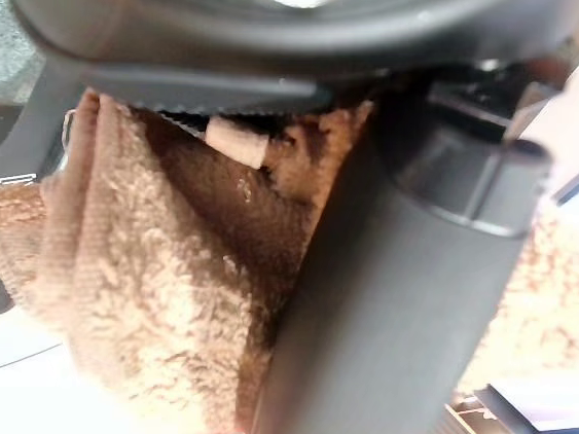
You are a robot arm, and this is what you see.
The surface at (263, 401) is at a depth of 8.2 centimetres.
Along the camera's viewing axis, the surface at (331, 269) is 6.7 centimetres out.
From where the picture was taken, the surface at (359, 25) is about 4.7 centimetres away.
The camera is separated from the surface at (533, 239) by 7.7 centimetres.
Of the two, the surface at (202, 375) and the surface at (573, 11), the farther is the surface at (202, 375).
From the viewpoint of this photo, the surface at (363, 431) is 6.8 centimetres away.
